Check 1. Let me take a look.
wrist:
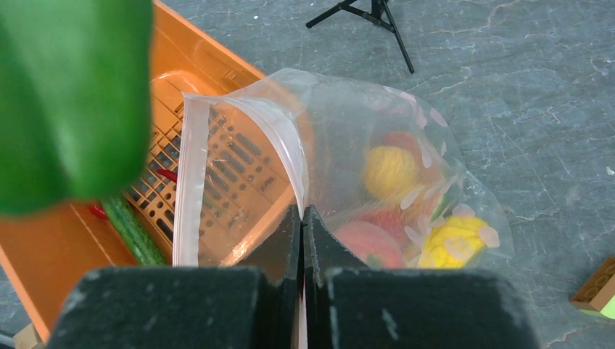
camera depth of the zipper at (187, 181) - 7.3 in
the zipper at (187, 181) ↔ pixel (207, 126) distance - 1.4 in
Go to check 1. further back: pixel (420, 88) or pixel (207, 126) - pixel (420, 88)
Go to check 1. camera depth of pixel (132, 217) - 15.8 in
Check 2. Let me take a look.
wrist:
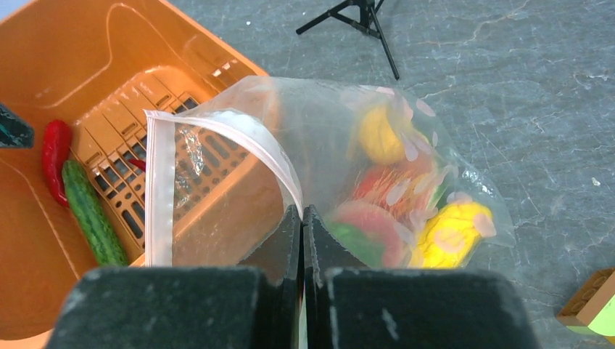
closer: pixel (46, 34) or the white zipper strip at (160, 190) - the white zipper strip at (160, 190)
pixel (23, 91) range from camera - 16.1 in
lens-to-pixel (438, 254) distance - 11.1 in
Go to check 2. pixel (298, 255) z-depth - 3.6 in
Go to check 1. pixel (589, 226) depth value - 13.2 in
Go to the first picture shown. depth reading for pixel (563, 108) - 15.0 in
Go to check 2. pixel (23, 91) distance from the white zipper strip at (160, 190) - 15.3 in
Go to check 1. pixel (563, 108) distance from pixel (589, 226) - 5.7 in
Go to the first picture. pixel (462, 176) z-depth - 14.7 in
